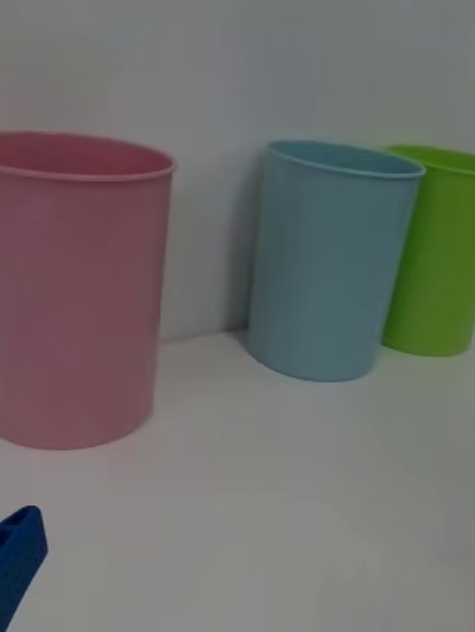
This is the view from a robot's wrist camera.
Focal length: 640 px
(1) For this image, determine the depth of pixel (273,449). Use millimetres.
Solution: Its depth is about 528mm.
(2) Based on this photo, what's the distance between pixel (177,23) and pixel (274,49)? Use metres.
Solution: Roughly 0.104m.
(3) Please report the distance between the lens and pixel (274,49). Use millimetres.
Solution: Depth: 615mm.
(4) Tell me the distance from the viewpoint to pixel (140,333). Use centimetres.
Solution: Close to 49.3cm.
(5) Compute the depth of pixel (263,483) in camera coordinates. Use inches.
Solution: The camera is 19.0in from pixel (263,483).
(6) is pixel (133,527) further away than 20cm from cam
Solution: Yes.
